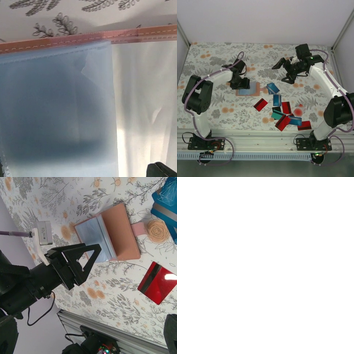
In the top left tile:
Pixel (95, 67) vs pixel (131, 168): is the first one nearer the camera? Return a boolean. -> true
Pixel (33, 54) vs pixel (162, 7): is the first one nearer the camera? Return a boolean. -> true
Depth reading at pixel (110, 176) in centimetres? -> 12
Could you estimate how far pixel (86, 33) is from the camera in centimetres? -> 10
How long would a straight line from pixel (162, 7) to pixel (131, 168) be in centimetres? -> 9
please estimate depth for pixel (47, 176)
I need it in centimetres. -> 10
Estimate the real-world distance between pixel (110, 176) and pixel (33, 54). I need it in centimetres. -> 8
